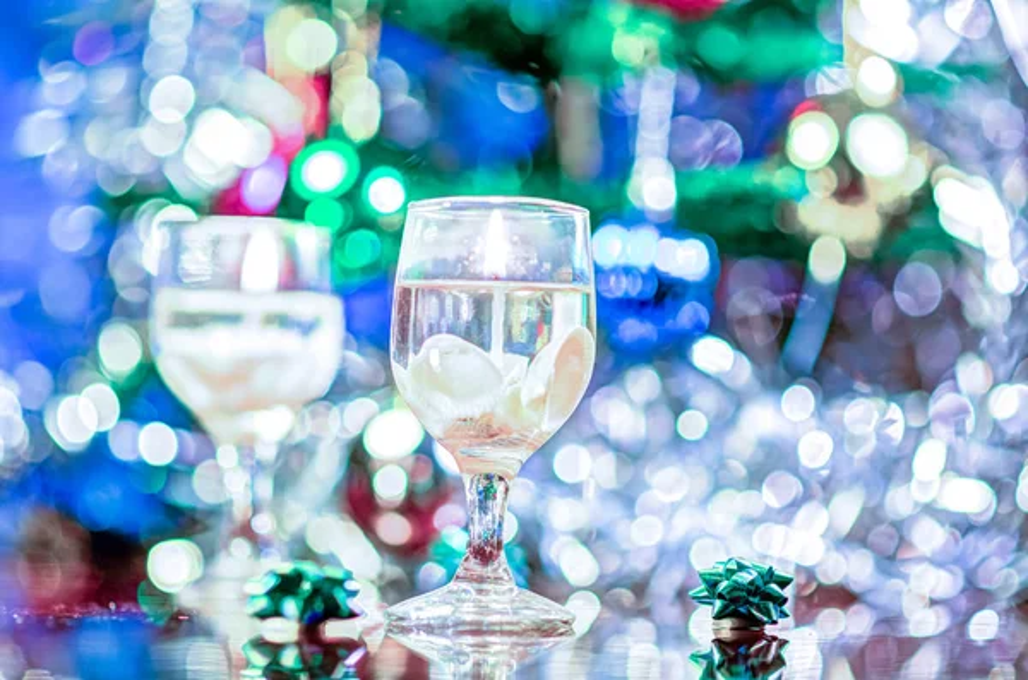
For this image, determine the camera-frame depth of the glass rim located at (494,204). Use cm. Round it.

80

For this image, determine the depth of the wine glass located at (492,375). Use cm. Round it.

78

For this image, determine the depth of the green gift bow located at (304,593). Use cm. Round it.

79

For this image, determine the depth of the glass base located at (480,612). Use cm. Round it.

78

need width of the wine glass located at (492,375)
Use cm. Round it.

7

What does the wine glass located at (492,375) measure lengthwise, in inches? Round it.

6

